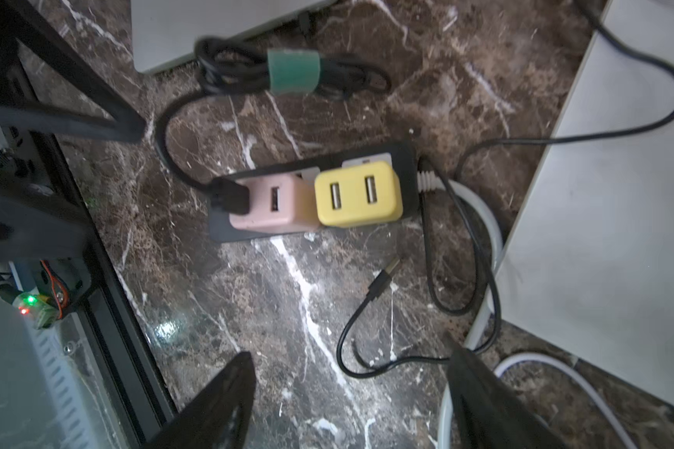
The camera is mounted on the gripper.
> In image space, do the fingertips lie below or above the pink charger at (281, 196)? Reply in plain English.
The fingertips appear below the pink charger at (281, 196) in the photo.
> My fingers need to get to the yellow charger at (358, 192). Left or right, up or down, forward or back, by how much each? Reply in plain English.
About 2 millimeters right, 41 millimeters up and 55 millimeters forward.
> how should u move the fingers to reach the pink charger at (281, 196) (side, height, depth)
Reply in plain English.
Should be 38 millimeters left, 36 millimeters up and 61 millimeters forward.
